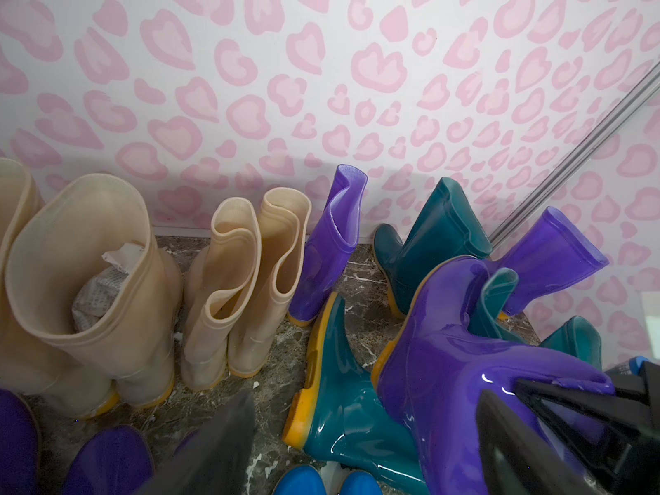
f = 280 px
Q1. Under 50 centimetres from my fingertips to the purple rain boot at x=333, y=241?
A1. Yep.

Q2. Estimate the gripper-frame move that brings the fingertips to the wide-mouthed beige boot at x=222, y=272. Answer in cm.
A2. Left 16.8 centimetres, down 8.7 centimetres, forward 22.1 centimetres.

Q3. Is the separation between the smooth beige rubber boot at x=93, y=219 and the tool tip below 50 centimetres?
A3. Yep.

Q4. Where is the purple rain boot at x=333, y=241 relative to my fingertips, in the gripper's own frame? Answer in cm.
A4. Left 4.3 centimetres, down 8.0 centimetres, forward 28.5 centimetres.

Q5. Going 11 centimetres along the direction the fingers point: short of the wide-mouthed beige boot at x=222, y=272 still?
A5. Yep.

